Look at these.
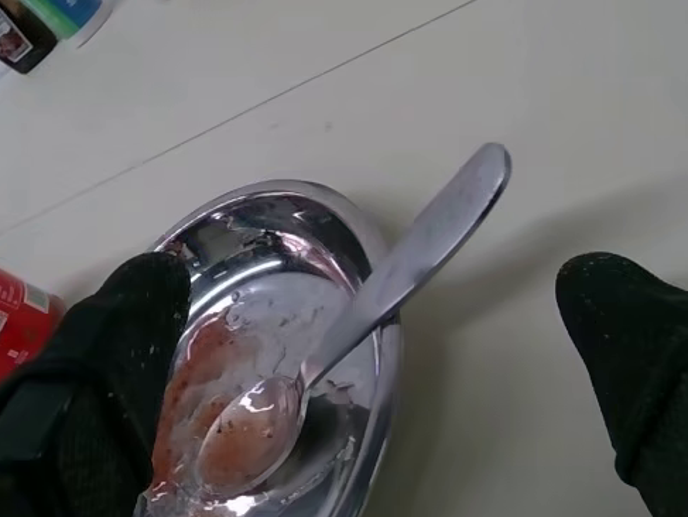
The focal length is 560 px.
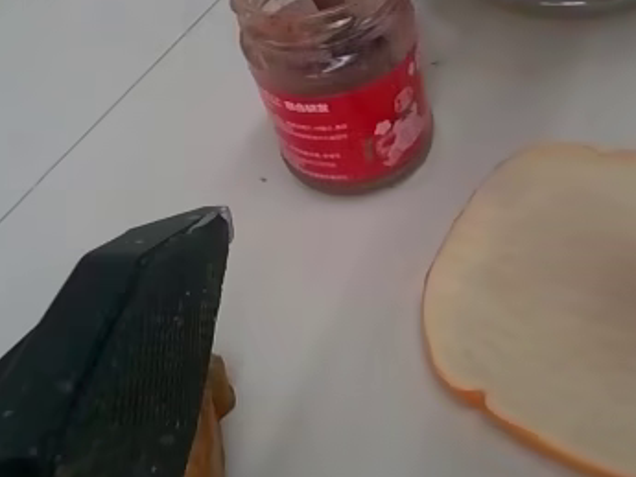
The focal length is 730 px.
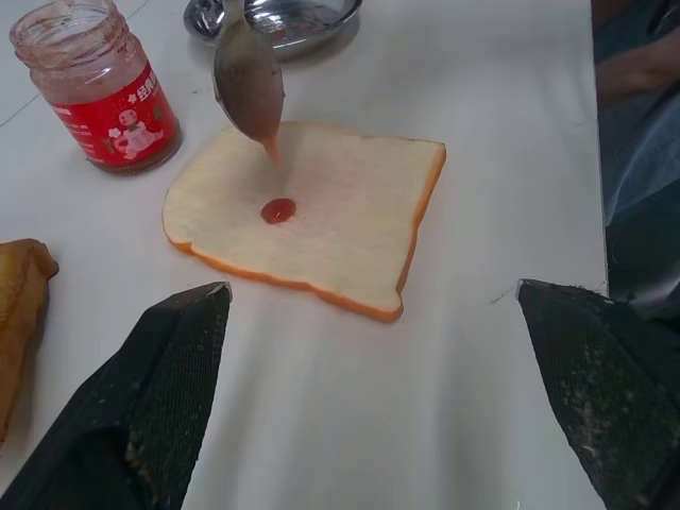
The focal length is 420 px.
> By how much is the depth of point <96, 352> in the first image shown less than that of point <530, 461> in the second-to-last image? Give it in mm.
123 millimetres.
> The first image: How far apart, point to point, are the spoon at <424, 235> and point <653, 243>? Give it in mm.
Approx. 62 millimetres.
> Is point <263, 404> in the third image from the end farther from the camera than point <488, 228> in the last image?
Nope.
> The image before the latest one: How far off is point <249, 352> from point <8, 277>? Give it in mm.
Approx. 102 millimetres.
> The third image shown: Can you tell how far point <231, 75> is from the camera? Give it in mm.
Approx. 149 millimetres.
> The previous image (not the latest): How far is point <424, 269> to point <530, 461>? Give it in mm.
Approx. 68 millimetres.
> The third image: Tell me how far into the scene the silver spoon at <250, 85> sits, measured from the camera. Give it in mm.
Approx. 156 millimetres.
